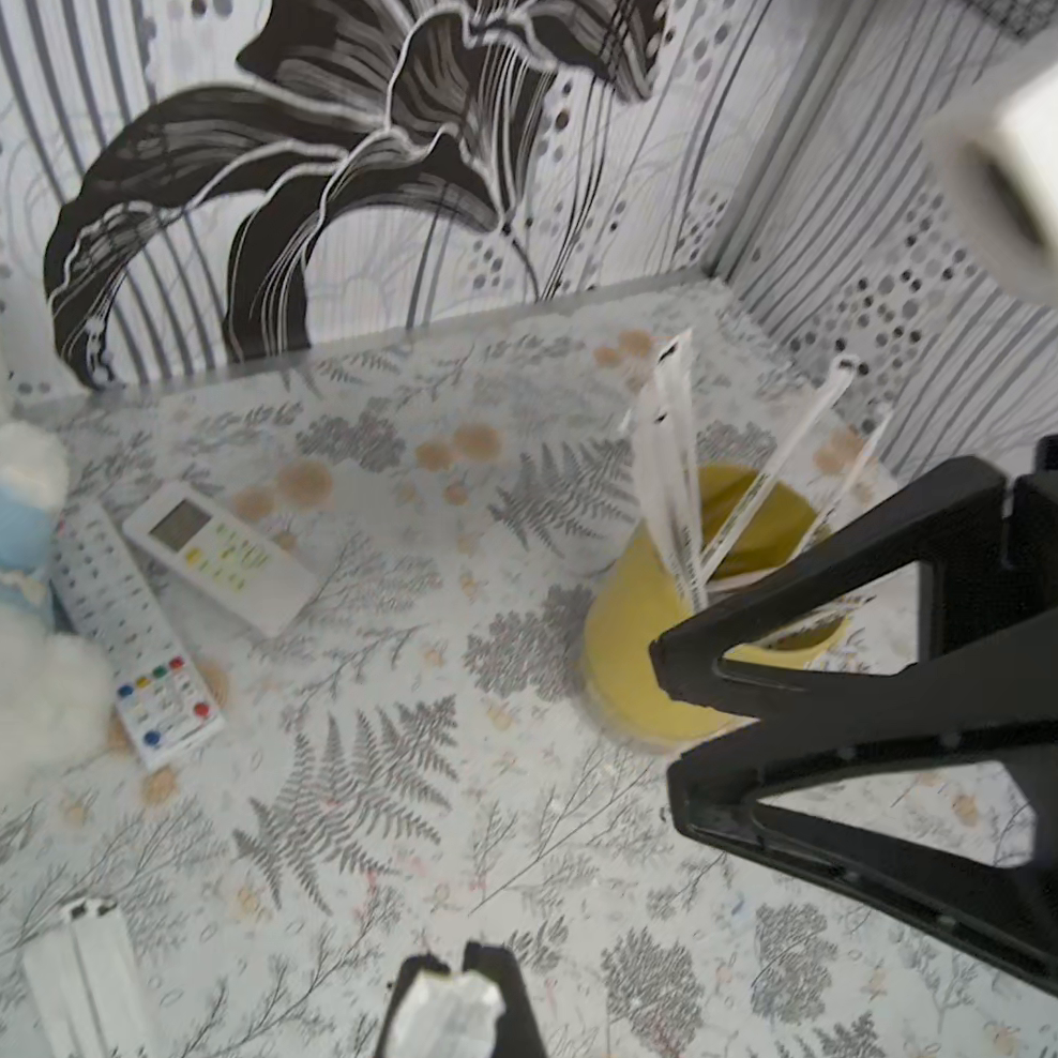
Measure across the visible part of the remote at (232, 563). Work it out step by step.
Actual size ≈ 12.9 cm
Edge pixels: (145, 503), (299, 609)
Size in pixels = √((299 − 145)² + (609 − 503)²) = 187 px
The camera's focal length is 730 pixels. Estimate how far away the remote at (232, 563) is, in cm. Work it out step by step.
Depth = focal length × actual size / size in pixels = 730 × 12.9 / 187 = 50.4 cm
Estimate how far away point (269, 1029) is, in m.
0.369
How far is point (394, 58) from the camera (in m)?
0.499
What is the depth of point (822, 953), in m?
0.436
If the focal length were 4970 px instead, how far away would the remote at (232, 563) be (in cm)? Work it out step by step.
Depth = focal length × actual size / size in pixels = 4970 × 12.9 / 187 = 342.9 cm
